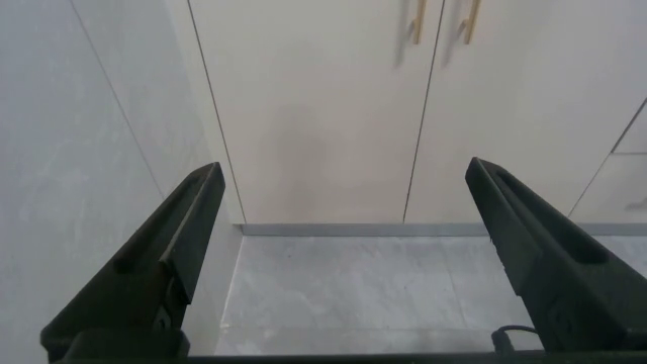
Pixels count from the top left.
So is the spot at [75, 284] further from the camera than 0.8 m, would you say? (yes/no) No.
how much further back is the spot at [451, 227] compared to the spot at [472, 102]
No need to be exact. Approx. 0.30 m.
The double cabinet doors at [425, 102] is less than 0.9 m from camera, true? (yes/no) Yes.
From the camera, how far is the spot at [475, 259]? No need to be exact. Approx. 0.87 m.
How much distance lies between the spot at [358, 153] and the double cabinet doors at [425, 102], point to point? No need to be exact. Approx. 0.16 m.
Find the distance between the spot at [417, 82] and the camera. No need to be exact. Approx. 0.59 m.
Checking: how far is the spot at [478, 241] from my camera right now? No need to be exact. Approx. 0.91 m.
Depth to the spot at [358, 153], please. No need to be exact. Approx. 0.69 m.
